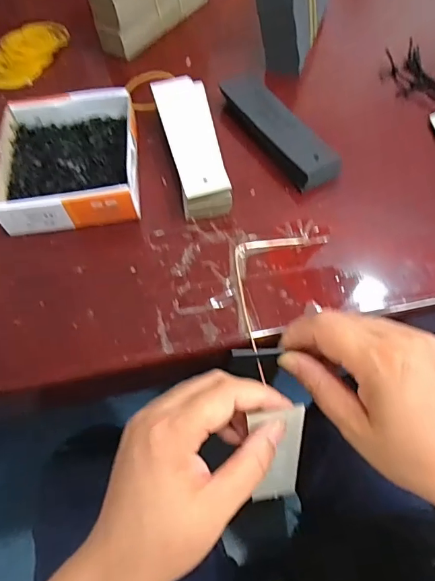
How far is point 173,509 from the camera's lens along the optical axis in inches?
8.58

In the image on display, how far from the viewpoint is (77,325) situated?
296 millimetres

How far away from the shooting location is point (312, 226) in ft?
1.070

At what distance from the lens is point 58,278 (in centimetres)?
31.6

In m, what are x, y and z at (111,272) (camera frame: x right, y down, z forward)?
(-0.073, -0.012, 0.317)

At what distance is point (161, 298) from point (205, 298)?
30mm

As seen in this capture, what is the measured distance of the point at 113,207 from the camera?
32.2cm

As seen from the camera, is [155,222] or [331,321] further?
[155,222]

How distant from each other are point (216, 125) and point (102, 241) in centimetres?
14.2

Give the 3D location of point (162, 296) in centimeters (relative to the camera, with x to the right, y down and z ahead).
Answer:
(-3.6, 0.4, 30.4)

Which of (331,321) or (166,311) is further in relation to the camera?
(166,311)

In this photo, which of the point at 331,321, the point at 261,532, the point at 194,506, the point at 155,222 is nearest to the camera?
the point at 194,506

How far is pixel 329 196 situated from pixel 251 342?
0.133 meters

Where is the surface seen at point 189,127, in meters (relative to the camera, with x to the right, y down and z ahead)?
(-0.022, -0.127, 0.357)

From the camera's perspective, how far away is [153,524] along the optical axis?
8.48 inches

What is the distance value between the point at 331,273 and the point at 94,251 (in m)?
0.167

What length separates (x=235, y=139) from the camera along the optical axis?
1.238ft

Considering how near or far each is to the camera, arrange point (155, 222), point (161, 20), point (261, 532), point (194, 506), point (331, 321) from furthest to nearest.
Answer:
point (261, 532) → point (161, 20) → point (155, 222) → point (331, 321) → point (194, 506)

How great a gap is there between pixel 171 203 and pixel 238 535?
392mm

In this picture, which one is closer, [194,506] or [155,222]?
[194,506]

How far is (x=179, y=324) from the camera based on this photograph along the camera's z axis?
0.294 meters

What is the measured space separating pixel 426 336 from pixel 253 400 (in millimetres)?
99

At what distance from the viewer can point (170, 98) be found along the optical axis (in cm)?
37.0
